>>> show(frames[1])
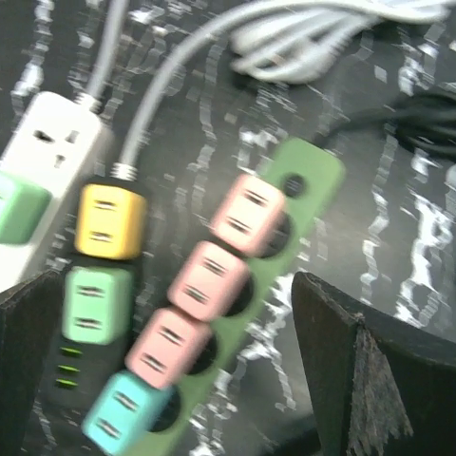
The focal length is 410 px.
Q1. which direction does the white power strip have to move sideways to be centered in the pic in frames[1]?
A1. right

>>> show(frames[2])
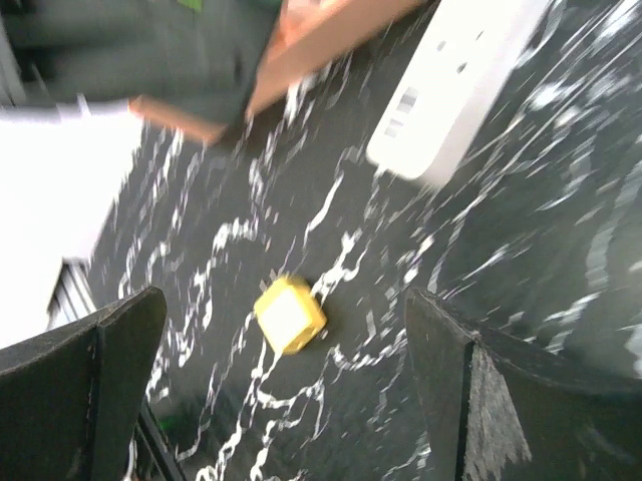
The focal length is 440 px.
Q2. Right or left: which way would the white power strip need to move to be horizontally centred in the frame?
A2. left

